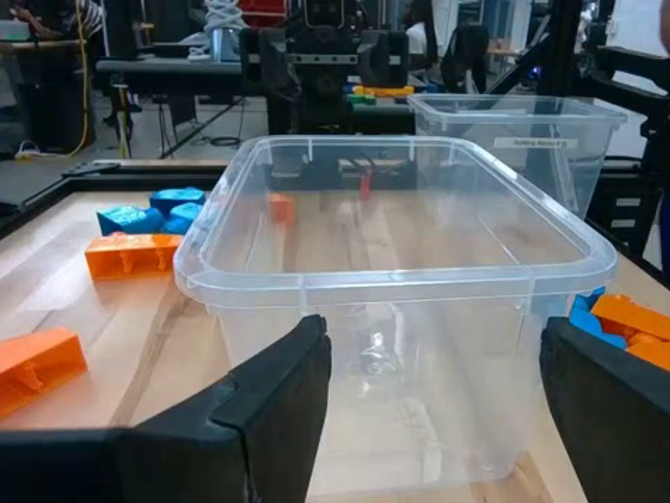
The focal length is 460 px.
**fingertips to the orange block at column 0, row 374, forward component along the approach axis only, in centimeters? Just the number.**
14.3

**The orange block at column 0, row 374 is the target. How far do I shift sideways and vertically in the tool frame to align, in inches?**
10.2 to the left; 4.4 down

